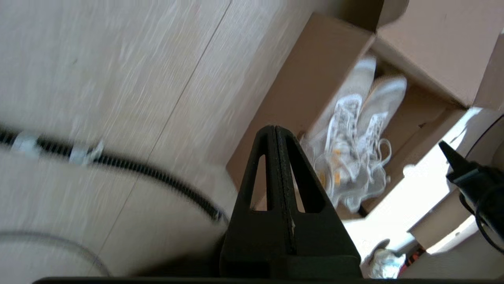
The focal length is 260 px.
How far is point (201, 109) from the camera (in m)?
0.40
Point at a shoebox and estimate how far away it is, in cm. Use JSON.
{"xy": [433, 40], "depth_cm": 34.0}
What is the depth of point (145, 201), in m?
0.47
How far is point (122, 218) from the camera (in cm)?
47.5
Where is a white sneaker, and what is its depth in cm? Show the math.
Pixel: (380, 107)
Edge pixels: (362, 201), (387, 76)
Size in the image = √((387 - 362)² + (201 - 76)²) = 127 px
Actual size ≈ 23.3 cm
Depth = focal length × actual size / size in the image = 260 × 23.3 / 127 = 47.7 cm
